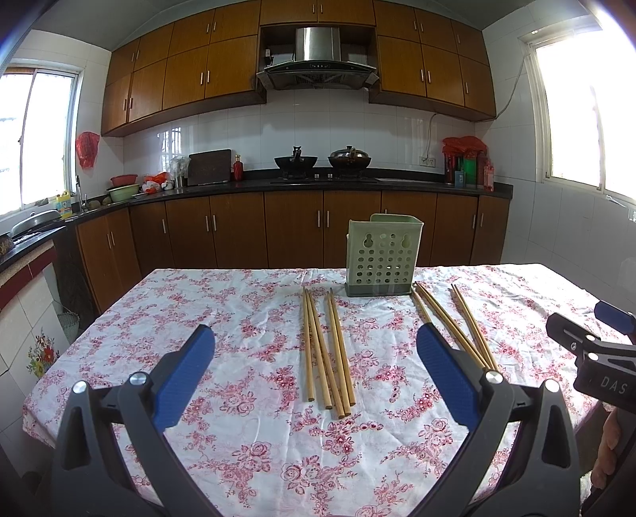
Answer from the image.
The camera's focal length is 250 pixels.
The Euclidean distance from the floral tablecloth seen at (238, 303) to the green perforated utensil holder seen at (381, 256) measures 11 inches.
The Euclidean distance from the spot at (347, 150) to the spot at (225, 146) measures 43 inches.
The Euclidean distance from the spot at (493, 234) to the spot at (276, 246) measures 67 inches.
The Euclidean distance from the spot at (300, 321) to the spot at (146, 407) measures 13 inches.
